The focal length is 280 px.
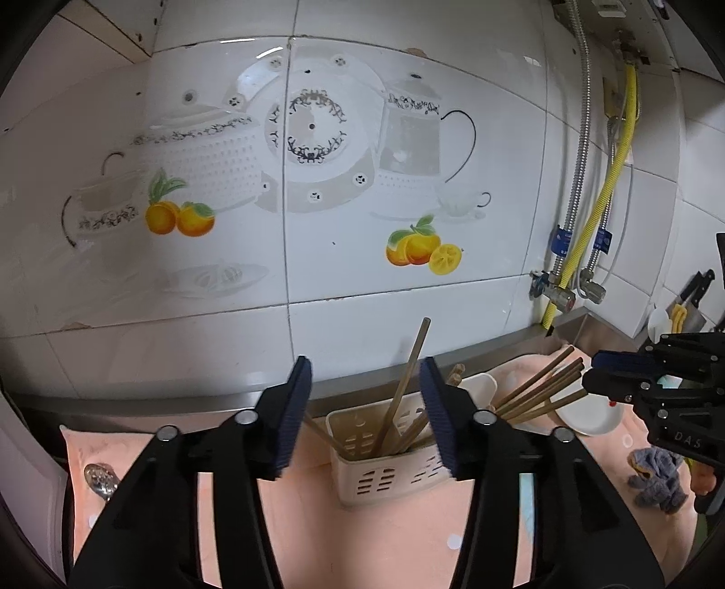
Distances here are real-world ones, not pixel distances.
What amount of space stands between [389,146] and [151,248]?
23.1 cm

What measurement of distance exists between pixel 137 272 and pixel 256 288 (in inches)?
4.77

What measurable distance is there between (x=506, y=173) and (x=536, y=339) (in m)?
0.310

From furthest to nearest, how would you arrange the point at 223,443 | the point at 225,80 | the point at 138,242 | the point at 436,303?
the point at 436,303 → the point at 138,242 → the point at 225,80 → the point at 223,443

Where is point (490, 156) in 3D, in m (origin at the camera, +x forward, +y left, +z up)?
(0.267, -0.142, 0.155)

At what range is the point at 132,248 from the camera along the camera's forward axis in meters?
0.182

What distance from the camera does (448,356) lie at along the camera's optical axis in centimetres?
37.9

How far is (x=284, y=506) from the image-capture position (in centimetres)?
25.9

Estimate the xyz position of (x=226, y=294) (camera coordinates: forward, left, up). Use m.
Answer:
(0.236, 0.128, -0.001)

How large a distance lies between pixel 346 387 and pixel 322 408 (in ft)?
0.127

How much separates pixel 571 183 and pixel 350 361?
43.6cm

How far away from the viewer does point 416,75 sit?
0.201 metres

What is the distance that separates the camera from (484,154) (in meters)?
0.263

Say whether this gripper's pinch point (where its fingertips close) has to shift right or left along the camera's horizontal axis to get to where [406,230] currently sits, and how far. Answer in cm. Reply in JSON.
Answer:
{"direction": "right", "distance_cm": 4.2}

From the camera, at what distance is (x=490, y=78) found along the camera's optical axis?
8.65 inches

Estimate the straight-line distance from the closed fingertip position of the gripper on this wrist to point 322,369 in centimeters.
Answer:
20.2

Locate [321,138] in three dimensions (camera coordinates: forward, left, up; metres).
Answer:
(0.206, 0.036, 0.129)

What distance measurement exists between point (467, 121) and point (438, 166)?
0.065 meters

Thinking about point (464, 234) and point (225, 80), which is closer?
point (225, 80)

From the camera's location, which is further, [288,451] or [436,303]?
[436,303]

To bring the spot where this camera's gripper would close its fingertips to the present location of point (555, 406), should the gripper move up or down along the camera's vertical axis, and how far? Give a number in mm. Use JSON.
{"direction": "down", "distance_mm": 65}

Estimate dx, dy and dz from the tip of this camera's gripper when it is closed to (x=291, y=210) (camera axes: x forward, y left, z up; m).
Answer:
(0.095, 0.063, 0.106)

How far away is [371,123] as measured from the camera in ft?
0.697

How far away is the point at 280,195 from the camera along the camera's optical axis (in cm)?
21.6

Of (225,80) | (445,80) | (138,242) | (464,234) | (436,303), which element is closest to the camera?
(225,80)

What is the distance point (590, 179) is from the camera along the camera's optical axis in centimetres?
34.8

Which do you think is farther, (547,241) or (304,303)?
(547,241)
